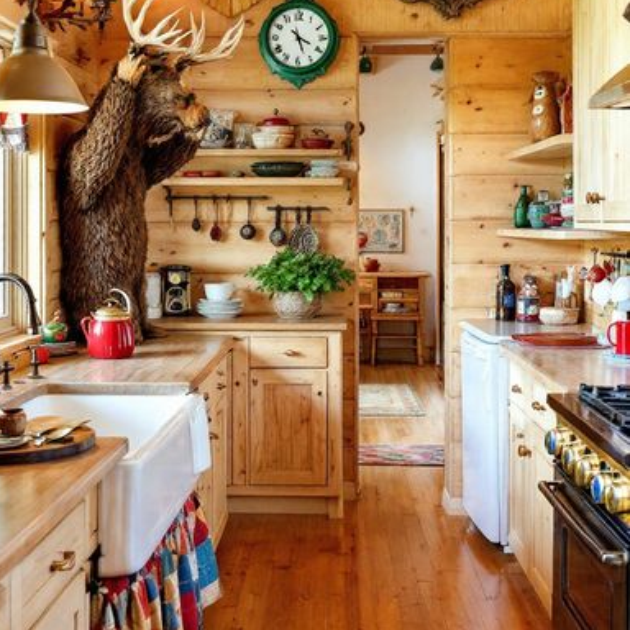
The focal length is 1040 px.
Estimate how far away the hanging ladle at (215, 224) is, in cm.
518.0
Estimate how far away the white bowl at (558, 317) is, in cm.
476.6
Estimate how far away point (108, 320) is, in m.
3.90
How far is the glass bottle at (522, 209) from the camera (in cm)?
492.6
